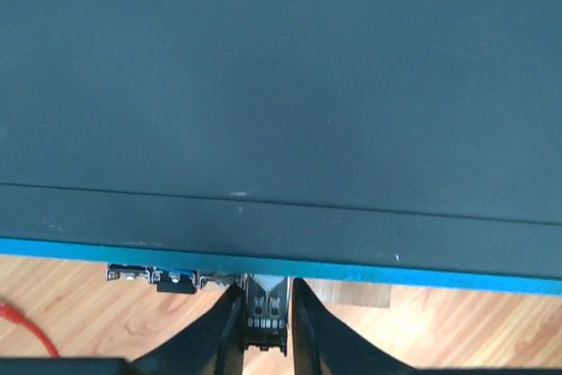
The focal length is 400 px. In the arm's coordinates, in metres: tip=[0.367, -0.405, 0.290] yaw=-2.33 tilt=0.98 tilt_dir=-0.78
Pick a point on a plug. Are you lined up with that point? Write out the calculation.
Plug: at (265, 318)
Spot straight below the gripper: (269, 285)
Error right in the picture: about -0.002 m
Error up in the picture: about -0.010 m
Picture right, in the arm's axes = (cos(yaw), sin(yaw)) = (cos(-2.33), sin(-2.33)) = (-0.688, -0.725)
Picture up, in the arm's axes = (-sin(yaw), cos(yaw)) = (0.725, -0.688)
Move = error right * picture right + error up * picture up = -0.002 * (-0.688, -0.725) + (-0.010) * (0.725, -0.688) = (-0.006, 0.008) m
Target = tip + move = (0.367, -0.405) + (-0.006, 0.008) = (0.361, -0.397) m
Distance to move = sqrt((-0.006)^2 + 0.008^2) = 0.010 m
Lined up (within 0.02 m)? 0.010 < 0.02, so yes
